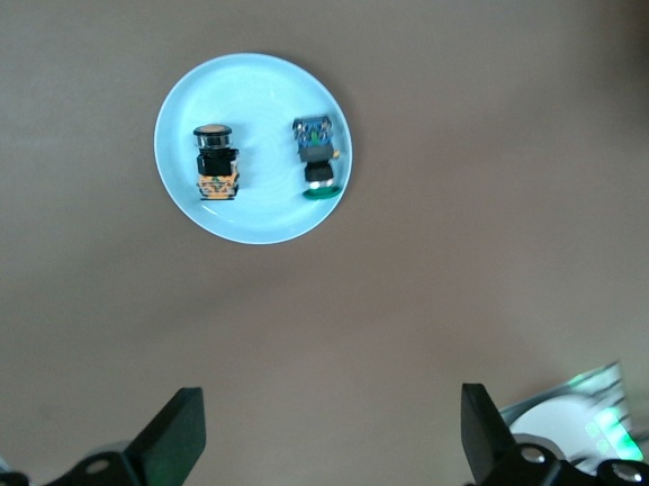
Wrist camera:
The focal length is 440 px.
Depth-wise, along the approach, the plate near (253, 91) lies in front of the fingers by 26.1 cm.
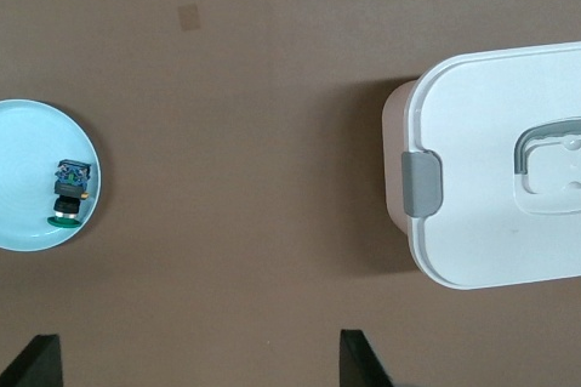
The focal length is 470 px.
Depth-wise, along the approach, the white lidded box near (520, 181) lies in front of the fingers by 30.5 cm.
